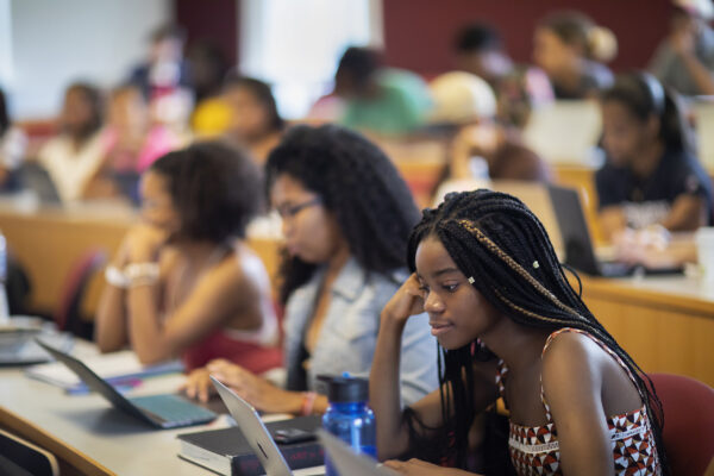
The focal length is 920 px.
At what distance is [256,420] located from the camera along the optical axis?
51.4 inches

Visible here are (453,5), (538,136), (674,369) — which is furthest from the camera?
(453,5)

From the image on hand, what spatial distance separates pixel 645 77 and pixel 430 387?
1.56 m

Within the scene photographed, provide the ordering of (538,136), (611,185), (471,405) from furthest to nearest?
1. (538,136)
2. (611,185)
3. (471,405)

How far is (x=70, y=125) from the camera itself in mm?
6105

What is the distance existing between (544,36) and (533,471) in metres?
4.54

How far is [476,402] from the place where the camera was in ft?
5.39

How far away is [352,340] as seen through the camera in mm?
1985

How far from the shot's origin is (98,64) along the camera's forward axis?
10812 mm

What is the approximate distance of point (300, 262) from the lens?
2.28 m

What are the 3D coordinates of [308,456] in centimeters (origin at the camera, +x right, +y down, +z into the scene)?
(-8, 37, 156)

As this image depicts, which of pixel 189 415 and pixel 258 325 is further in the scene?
pixel 258 325

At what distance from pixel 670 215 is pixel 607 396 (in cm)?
187

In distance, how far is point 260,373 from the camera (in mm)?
2588

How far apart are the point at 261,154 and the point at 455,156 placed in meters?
0.94

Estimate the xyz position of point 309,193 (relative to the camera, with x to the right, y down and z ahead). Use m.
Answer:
(-0.11, -0.10, 2.09)

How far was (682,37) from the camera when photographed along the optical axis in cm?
575

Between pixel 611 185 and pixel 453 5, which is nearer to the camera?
pixel 611 185

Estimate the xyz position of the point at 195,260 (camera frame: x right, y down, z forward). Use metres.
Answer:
(-0.47, 0.06, 2.71)

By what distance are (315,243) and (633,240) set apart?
1.21 metres

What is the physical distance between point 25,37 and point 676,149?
8.88 metres

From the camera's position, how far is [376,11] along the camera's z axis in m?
9.62

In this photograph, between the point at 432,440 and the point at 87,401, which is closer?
the point at 432,440
